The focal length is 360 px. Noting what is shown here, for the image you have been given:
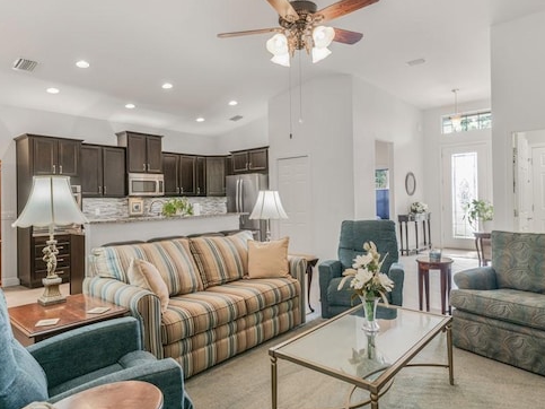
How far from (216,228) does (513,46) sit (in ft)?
13.8

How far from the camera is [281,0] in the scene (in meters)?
2.43

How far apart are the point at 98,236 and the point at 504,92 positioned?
15.8 feet

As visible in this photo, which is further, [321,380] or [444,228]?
[444,228]

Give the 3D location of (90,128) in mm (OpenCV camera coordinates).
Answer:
(-3310, -1388, 6416)

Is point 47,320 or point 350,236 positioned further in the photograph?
point 350,236

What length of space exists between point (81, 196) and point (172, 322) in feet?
14.6

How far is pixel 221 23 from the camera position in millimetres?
4027

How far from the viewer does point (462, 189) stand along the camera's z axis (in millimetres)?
7881

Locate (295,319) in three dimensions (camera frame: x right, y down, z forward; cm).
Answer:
(21, 107, 338)

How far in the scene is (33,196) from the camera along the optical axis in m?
2.21

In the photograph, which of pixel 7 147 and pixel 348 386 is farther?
pixel 7 147

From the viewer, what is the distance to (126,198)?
22.1 ft

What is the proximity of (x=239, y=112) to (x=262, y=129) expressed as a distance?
0.74 meters

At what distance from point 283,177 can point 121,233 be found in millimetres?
3379

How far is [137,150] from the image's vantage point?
6657mm

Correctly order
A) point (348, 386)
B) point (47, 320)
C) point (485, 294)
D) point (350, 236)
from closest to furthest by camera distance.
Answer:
point (47, 320), point (348, 386), point (485, 294), point (350, 236)

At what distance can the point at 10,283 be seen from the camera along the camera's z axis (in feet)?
17.8

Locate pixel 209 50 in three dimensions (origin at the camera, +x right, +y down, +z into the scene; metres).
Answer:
(-0.83, -2.01, 4.63)

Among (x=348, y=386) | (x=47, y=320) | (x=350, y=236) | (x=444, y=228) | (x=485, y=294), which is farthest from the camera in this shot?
(x=444, y=228)

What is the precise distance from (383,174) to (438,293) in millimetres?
3300

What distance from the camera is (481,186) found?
761cm

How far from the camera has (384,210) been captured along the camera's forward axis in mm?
7304
